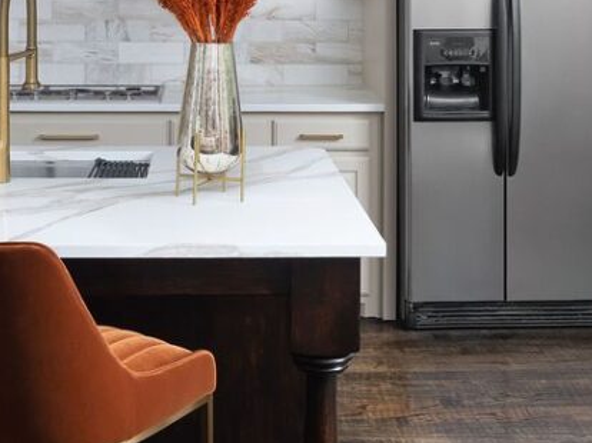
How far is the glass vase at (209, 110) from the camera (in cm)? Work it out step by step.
Edges: (210, 43), (209, 178)
Real size ≈ 28.9 cm
Size in pixels = sqrt((210 - 209)^2 + (178 - 43)^2) = 135 px
Focal length ≈ 1280 px
Depth = focal length * real size / size in pixels = 1280 * 28.9 / 135 = 274.0 cm
